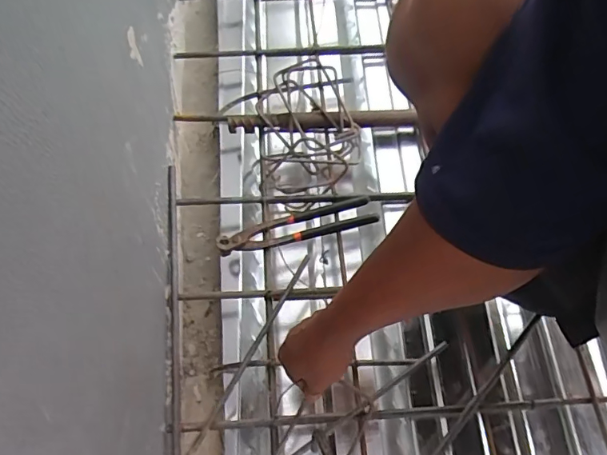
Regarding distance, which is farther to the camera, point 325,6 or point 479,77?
point 325,6

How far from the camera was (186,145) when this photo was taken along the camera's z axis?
2.789 ft

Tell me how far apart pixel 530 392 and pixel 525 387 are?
0.011 metres

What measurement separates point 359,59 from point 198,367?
58.3 centimetres

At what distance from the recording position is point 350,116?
737 mm

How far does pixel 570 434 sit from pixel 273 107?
0.736m

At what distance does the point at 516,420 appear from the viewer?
600 mm

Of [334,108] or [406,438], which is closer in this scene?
[406,438]

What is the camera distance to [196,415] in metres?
0.645

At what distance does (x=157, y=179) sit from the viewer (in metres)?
0.618

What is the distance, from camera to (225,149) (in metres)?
0.835

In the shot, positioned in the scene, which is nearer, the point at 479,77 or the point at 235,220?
the point at 479,77

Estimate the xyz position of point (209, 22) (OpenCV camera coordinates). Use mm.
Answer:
(-205, -443, 1033)

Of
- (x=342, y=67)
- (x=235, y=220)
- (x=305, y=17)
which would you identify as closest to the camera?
(x=235, y=220)

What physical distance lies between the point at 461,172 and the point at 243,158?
56.3 centimetres

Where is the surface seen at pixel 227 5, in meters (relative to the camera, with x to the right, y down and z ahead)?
(-0.146, -0.426, 0.919)

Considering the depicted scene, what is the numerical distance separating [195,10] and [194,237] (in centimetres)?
50.6

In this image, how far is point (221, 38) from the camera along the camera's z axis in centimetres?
98.6

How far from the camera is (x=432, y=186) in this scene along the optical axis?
32.5 centimetres

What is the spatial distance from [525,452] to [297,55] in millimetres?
689

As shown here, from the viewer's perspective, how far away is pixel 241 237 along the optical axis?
2.157 ft

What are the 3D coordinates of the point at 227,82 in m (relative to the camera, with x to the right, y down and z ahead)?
(-0.140, -0.267, 0.880)

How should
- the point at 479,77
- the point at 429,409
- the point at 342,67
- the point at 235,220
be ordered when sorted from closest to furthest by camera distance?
the point at 479,77
the point at 429,409
the point at 235,220
the point at 342,67
